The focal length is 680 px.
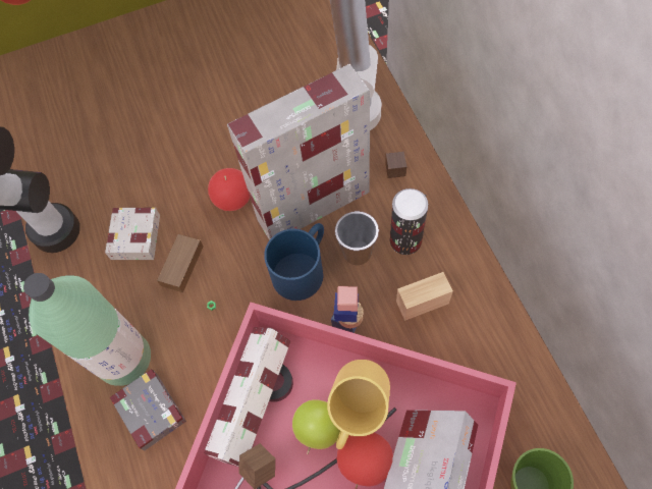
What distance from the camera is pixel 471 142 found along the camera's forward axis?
150.4cm

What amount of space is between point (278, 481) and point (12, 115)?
0.836 m

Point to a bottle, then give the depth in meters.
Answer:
[87, 328], 0.853 meters

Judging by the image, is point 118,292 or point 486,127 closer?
point 118,292

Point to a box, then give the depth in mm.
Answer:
(248, 395), 961 mm

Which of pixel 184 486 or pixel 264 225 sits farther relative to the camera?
pixel 264 225

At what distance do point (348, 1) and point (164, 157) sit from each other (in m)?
0.457

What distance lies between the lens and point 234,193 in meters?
1.124

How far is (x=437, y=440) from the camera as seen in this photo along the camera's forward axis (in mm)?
917

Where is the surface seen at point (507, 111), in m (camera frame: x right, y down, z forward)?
(0.340, -0.248, 1.273)

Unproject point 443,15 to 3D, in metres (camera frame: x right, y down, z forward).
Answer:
(0.240, -0.466, 1.391)

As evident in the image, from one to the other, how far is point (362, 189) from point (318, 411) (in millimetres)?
389

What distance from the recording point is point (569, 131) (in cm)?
108.7

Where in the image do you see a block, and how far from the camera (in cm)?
(180, 263), 111.2 cm

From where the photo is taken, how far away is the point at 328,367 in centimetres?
104.9

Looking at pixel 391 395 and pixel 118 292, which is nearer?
pixel 391 395

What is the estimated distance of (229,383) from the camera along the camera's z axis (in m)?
1.002

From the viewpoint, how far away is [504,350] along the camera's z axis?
104.7 centimetres

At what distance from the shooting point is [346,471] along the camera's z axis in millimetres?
925

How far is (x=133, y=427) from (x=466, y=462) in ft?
1.561
